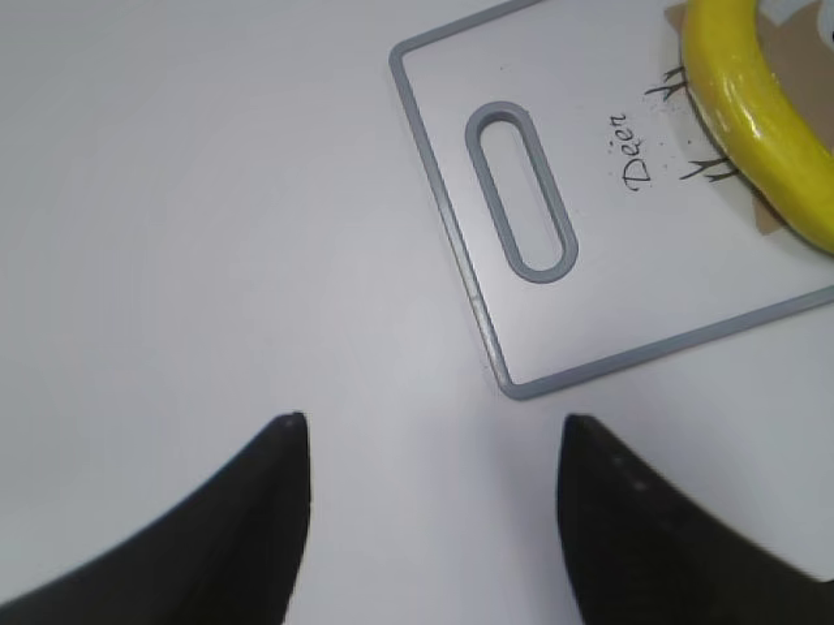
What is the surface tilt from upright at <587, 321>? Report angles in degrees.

89

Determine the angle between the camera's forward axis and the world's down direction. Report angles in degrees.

11

